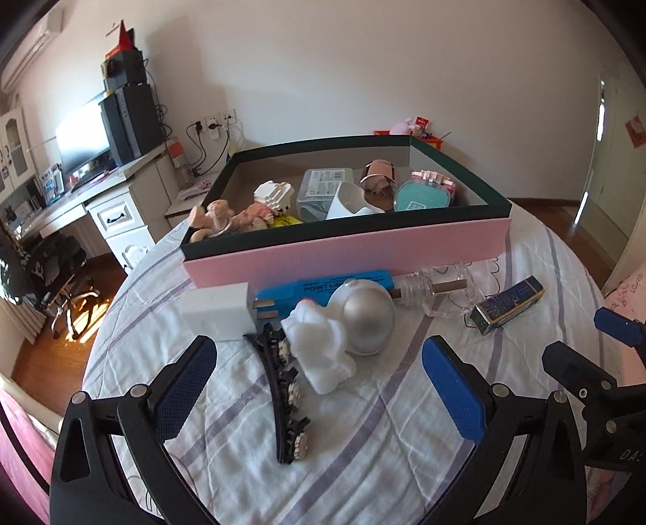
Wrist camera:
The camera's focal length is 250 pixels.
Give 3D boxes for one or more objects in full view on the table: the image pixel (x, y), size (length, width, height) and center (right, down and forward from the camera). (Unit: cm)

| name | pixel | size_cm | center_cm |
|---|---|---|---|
| white plastic figurine | [319, 343] | [3.8, 2.6, 4.4] | [-0.2, 4.9, 12.7] |

